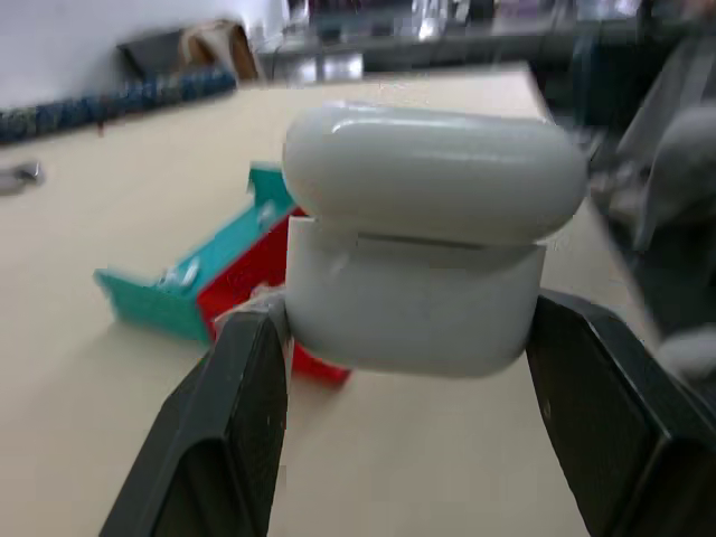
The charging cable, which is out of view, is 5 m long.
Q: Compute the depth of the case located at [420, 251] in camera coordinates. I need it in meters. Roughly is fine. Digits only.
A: 0.08
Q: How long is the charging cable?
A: 5 m
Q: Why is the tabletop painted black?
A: The tabletop isn't black; it is a pale cream colour.
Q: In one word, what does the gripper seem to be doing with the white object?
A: Holding
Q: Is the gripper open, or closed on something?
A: Closed on a white object
